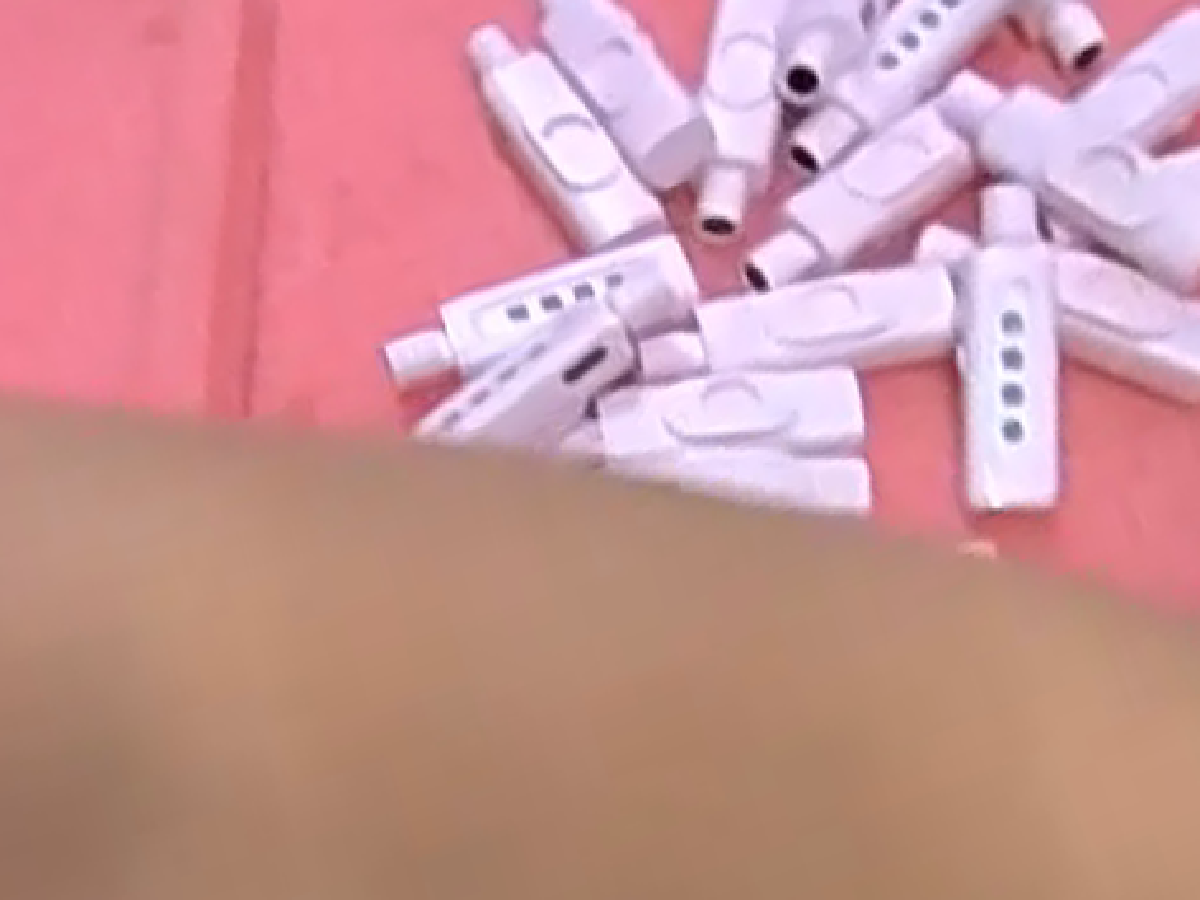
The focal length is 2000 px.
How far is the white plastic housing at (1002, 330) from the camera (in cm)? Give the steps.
Endpoints: (1002, 182), (1012, 518)
Real span ≈ 5.8 cm
Apparent span = √((1012 - 1002)² + (518 - 182)²) = 336 px
Depth = focal length · real span / apparent span = 2000 · 5.8 / 336 = 34.5 cm
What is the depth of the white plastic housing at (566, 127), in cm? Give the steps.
Endpoints: (473, 33), (630, 244)
Real span ≈ 5.0 cm
Apparent span = √((630 - 473)² + (244 - 33)²) = 263 px
Depth = focal length · real span / apparent span = 2000 · 5.0 / 263 = 38.0 cm
